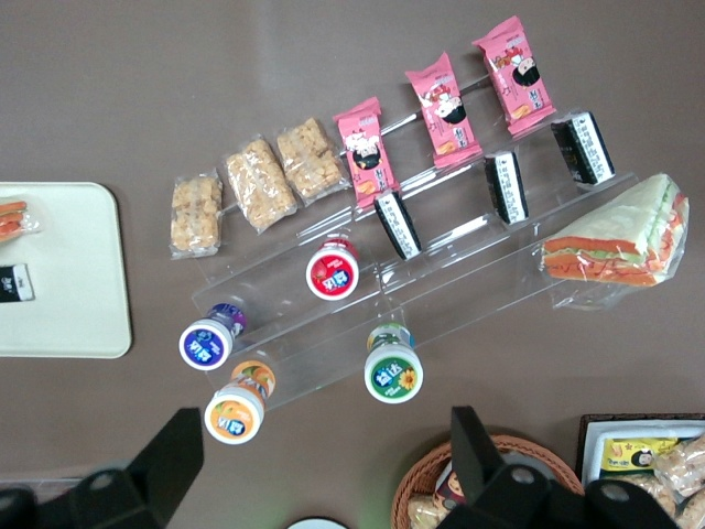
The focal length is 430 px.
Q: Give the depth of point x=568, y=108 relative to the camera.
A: The camera is separated from point x=568, y=108 by 556 millimeters.
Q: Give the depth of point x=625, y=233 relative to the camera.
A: The camera is separated from point x=625, y=233 by 359 millimeters.
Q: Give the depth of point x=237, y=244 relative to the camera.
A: The camera is separated from point x=237, y=244 by 609 millimeters.
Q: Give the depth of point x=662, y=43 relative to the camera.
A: The camera is separated from point x=662, y=43 by 535 millimeters.
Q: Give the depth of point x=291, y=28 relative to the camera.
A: The camera is separated from point x=291, y=28 by 547 millimeters.
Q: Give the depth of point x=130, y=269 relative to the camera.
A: The camera is separated from point x=130, y=269 by 624 millimeters.
